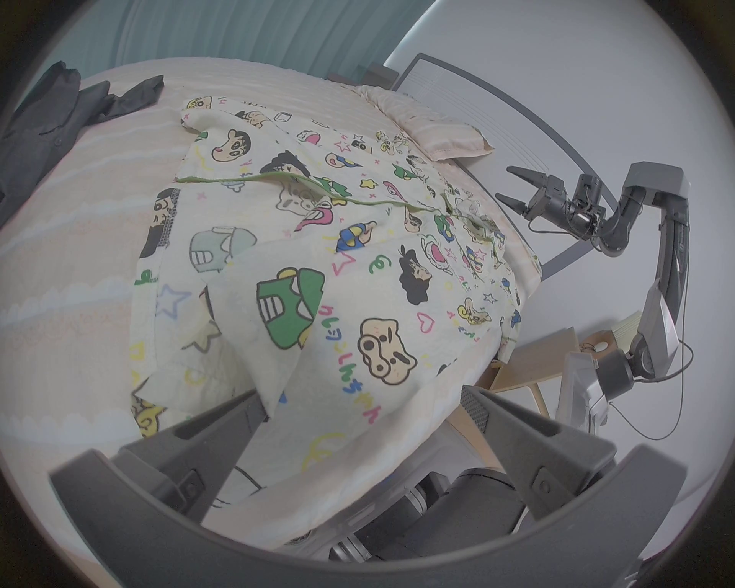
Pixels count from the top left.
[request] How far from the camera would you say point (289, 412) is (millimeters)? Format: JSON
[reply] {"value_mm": 87}
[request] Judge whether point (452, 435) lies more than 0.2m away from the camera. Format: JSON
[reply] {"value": true}
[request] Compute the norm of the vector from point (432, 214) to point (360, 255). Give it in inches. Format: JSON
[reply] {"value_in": 7.0}
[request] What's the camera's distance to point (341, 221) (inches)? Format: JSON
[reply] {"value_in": 6.8}
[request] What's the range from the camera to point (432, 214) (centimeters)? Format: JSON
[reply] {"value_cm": 27.9}
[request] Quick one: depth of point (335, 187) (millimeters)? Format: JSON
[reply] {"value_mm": 204}
